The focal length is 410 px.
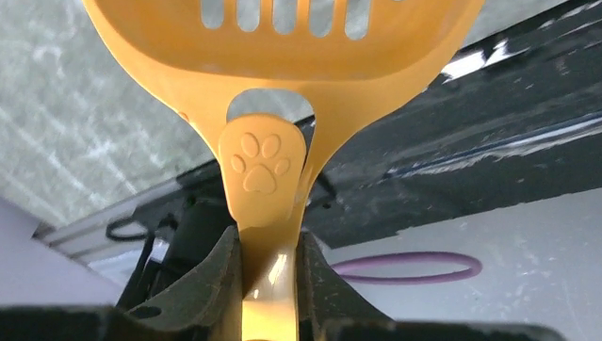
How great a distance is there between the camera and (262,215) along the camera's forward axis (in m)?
0.12

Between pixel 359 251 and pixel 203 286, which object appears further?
pixel 359 251

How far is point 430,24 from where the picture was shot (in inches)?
4.07

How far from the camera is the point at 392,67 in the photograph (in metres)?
0.10

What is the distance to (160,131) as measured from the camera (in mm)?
289

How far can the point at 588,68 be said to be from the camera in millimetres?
190

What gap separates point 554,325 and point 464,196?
21.9cm

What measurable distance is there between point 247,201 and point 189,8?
5.6 cm

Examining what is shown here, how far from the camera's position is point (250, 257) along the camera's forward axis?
0.12 metres

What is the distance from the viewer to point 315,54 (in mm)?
111

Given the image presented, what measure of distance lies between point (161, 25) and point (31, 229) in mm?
487

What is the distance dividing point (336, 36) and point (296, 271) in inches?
2.56

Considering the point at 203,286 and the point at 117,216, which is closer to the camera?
the point at 203,286

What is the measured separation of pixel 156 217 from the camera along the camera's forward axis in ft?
1.22

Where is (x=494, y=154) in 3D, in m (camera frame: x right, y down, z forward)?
(0.111, -0.009, 0.235)

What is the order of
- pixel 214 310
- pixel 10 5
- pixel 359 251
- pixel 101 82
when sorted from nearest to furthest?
pixel 214 310
pixel 10 5
pixel 101 82
pixel 359 251

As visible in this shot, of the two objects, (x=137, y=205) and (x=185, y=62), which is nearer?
(x=185, y=62)

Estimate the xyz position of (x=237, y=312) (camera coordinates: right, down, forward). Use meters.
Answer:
(-0.015, 0.033, 0.092)

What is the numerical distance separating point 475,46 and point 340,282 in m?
0.15

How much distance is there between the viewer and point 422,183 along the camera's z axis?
26.6 cm

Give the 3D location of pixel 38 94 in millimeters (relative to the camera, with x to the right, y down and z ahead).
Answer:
(-187, -54, 285)

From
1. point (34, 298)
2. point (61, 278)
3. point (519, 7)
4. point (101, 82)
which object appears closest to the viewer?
point (519, 7)

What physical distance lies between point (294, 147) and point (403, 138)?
0.507ft
